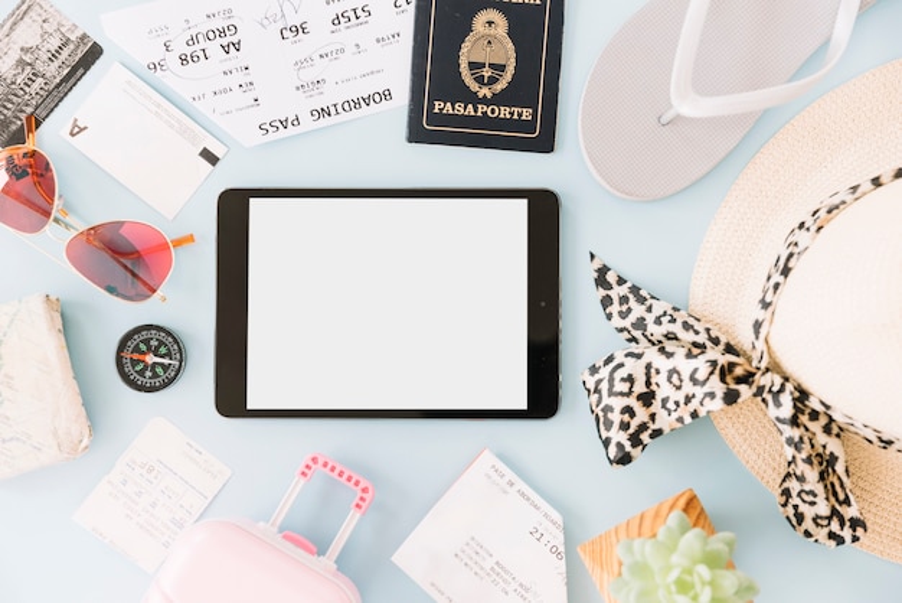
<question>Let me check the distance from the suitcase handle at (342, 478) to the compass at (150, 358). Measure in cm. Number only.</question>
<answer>13.3</answer>
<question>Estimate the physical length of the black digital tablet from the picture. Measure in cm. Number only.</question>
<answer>20.0</answer>
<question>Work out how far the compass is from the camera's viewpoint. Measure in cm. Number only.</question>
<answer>63.4</answer>
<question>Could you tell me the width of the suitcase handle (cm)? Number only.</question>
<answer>4.4</answer>
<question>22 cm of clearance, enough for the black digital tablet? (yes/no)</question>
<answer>Yes.</answer>
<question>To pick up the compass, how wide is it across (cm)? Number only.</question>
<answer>4.1</answer>
